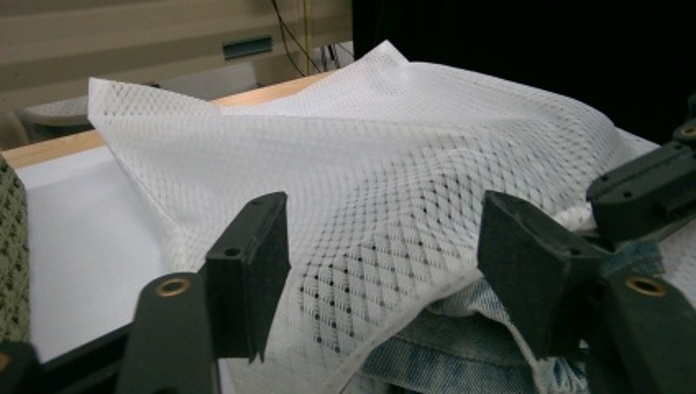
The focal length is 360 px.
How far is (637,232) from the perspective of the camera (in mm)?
136

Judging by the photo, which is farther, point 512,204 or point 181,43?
point 181,43

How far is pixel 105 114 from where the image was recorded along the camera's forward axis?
0.946 ft

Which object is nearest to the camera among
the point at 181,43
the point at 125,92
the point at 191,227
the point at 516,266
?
the point at 516,266

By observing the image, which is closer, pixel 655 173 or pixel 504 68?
pixel 655 173

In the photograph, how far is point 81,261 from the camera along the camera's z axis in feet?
0.818

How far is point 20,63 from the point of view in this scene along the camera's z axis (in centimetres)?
106.0

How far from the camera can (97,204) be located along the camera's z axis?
11.72 inches

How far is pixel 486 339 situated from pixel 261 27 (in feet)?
4.856

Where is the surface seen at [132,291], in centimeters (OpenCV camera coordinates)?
(-14.1, 6.1, 23.1)

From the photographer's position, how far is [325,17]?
59.55 inches

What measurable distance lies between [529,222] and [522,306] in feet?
0.063

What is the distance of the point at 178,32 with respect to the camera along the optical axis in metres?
1.251

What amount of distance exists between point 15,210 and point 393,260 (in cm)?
28.9

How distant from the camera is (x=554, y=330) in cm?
7.2

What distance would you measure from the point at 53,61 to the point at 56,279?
1223mm

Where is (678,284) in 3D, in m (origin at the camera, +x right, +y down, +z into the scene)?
(0.218, 0.058, 0.233)
